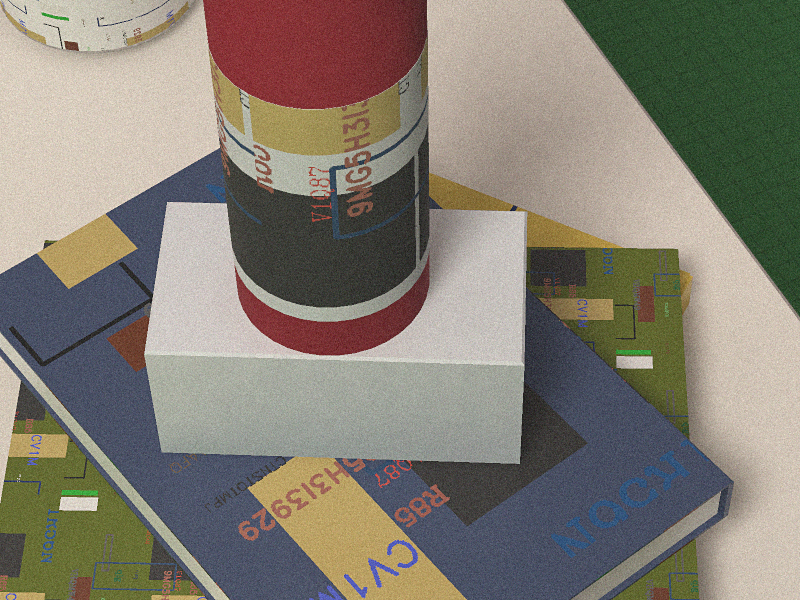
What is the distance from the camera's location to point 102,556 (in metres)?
0.632

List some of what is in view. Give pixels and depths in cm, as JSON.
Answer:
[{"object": "box", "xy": [347, 398], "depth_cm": 60.5}]

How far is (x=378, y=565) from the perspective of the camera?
607 millimetres

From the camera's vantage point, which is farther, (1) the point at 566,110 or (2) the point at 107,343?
(1) the point at 566,110

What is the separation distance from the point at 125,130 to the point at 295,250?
0.224m

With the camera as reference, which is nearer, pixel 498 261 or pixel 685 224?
pixel 498 261

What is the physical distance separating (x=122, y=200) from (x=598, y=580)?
230 millimetres

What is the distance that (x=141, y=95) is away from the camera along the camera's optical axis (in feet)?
2.548

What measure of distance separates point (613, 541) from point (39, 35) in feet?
0.985

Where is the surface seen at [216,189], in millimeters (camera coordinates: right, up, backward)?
(-57, 34, -693)

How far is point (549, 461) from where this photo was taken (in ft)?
2.058

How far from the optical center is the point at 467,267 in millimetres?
610

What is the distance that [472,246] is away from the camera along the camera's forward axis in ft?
2.015

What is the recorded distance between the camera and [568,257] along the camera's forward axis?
27.43 inches

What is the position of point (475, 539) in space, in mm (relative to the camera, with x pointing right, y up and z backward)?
(21, -66, -612)

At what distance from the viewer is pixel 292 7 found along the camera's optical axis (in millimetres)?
498

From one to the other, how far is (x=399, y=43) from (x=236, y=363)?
4.75 inches
